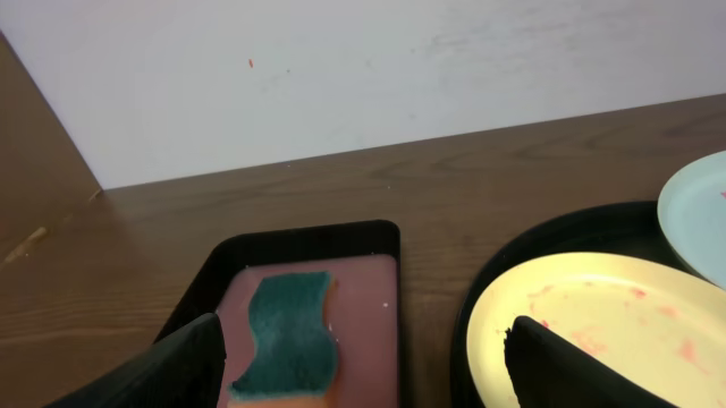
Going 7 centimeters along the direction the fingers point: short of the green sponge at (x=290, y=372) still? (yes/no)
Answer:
Yes
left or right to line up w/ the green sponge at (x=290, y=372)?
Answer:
Left
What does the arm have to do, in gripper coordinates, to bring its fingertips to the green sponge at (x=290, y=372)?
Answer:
5.0 centimeters left, 13.6 centimeters down, 9.9 centimeters forward
